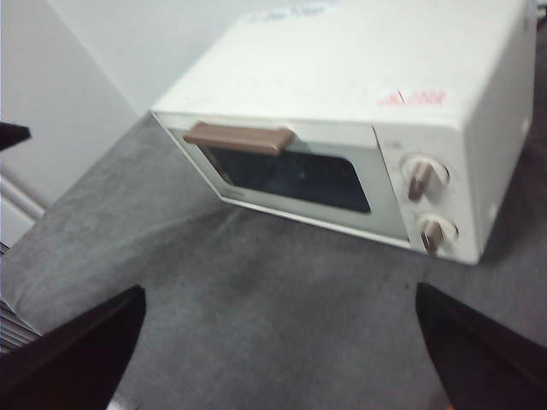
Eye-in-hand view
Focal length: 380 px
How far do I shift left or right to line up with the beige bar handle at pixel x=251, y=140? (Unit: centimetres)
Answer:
Seen from the wrist camera, the beige bar handle at pixel x=251, y=140 is offset from the fingertips by 2.7 cm left.
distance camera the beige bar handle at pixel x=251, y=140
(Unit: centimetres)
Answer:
The depth at the beige bar handle at pixel x=251, y=140 is 36.2 cm.
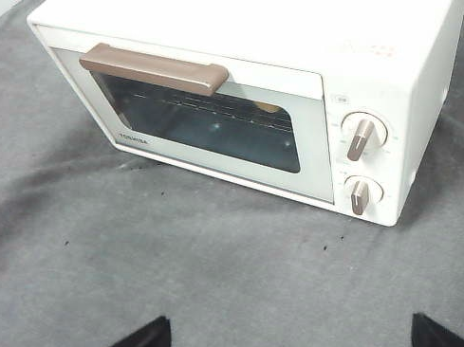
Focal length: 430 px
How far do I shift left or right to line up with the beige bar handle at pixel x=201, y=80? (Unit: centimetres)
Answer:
Seen from the wrist camera, the beige bar handle at pixel x=201, y=80 is offset from the fingertips by 7.0 cm left.
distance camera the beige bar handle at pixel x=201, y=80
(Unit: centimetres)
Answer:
The depth at the beige bar handle at pixel x=201, y=80 is 33.6 cm.
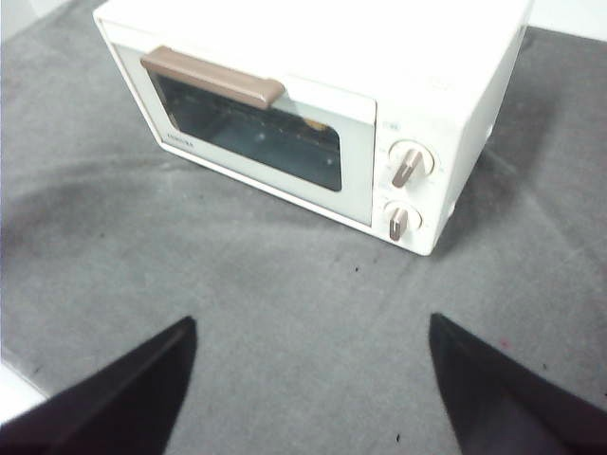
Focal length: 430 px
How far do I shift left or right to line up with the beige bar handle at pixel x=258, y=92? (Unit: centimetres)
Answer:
Seen from the wrist camera, the beige bar handle at pixel x=258, y=92 is offset from the fingertips by 4.3 cm left.
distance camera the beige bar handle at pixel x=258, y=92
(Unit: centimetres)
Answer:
The depth at the beige bar handle at pixel x=258, y=92 is 34.4 cm.
